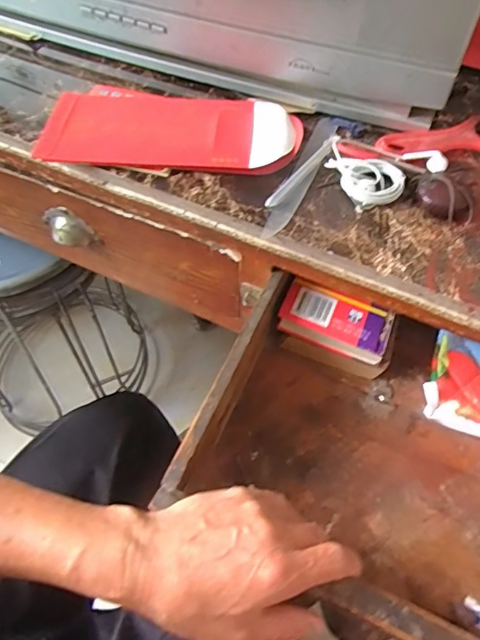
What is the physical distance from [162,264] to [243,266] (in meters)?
0.10

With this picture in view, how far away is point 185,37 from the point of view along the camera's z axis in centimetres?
41.5

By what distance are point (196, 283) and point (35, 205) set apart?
7.73 inches

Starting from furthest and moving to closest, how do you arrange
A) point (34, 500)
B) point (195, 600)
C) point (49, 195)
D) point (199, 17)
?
point (49, 195) > point (199, 17) > point (34, 500) > point (195, 600)

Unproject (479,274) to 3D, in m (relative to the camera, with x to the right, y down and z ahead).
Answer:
(0.167, -0.032, 0.331)

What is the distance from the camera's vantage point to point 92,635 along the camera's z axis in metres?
0.56

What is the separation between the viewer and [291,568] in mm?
311

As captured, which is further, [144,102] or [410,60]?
[144,102]

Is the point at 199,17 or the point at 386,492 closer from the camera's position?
the point at 199,17

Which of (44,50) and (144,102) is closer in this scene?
(144,102)

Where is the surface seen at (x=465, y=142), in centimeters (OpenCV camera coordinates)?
(19.5, -15.3, 39.6)

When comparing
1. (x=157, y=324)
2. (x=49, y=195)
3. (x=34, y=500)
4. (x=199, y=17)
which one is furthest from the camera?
(x=157, y=324)

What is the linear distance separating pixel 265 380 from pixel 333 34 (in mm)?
321

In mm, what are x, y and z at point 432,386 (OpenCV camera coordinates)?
(183, 62, 464)

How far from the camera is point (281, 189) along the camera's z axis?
1.190 ft

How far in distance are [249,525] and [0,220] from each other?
464mm

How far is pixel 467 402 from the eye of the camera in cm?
46.8

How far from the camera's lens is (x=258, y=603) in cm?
30.6

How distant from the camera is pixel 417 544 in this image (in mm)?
431

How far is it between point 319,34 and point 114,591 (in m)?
0.41

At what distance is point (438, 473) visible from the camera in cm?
45.6

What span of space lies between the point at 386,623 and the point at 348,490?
13.0 centimetres

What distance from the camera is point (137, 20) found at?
0.41m
